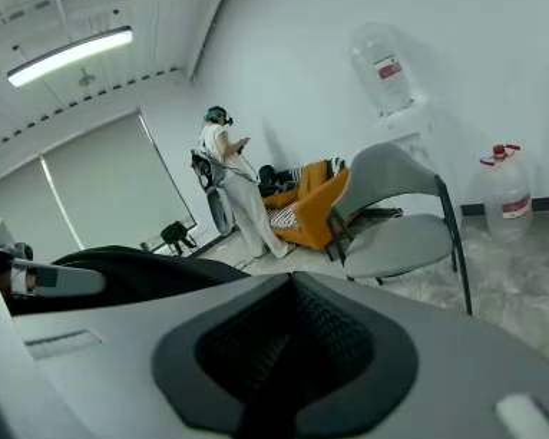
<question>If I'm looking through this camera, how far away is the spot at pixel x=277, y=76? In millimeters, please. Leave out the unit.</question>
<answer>1755</answer>
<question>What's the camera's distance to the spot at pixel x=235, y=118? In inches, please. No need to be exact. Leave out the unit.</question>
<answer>109</answer>
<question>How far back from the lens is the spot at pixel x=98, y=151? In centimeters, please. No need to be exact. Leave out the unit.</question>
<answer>274</answer>
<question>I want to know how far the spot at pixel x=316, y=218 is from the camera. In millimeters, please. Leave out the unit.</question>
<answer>1583</answer>
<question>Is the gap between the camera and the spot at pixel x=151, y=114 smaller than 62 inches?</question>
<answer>No</answer>
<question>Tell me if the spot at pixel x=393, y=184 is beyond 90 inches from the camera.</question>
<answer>No</answer>
